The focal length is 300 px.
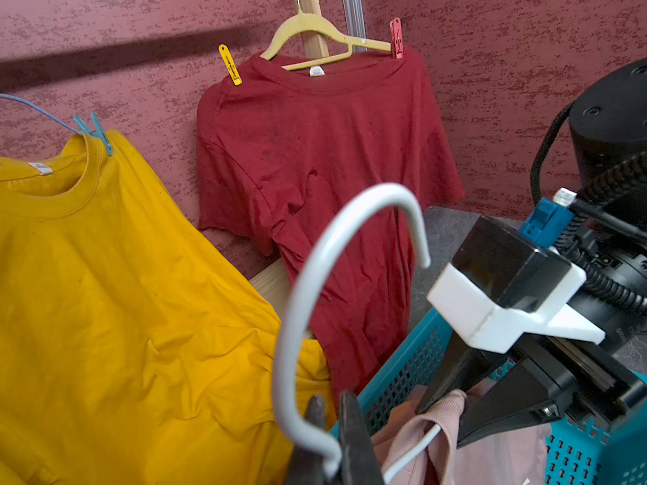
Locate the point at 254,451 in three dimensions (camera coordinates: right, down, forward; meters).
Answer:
(-0.092, 0.262, 0.409)

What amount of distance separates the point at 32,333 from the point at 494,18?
2.829 feet

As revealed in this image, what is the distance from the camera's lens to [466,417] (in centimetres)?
17.7

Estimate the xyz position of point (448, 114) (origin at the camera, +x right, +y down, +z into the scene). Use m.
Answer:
(0.322, -0.308, 0.763)

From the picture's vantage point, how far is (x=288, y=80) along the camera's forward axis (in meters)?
0.508

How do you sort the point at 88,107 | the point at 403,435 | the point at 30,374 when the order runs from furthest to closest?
1. the point at 88,107
2. the point at 30,374
3. the point at 403,435

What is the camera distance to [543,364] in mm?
157

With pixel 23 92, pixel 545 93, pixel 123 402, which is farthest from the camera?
pixel 545 93

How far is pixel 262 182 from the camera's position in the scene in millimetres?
552

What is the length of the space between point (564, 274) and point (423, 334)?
1.051 ft

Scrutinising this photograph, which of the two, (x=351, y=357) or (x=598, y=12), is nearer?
(x=351, y=357)

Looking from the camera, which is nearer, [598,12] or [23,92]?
[23,92]

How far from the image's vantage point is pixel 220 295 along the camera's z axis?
51.8 centimetres

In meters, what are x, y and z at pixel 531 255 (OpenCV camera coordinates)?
(0.075, 0.004, 0.107)

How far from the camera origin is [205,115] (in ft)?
1.693

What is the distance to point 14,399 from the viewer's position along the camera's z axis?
257 millimetres

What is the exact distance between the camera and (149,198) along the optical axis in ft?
1.579

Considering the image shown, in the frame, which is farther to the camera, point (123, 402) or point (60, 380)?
point (123, 402)

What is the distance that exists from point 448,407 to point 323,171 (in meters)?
0.460

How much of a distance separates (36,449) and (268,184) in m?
0.420

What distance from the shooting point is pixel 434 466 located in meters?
0.170

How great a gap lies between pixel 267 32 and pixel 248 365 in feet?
2.059

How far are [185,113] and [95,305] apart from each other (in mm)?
369
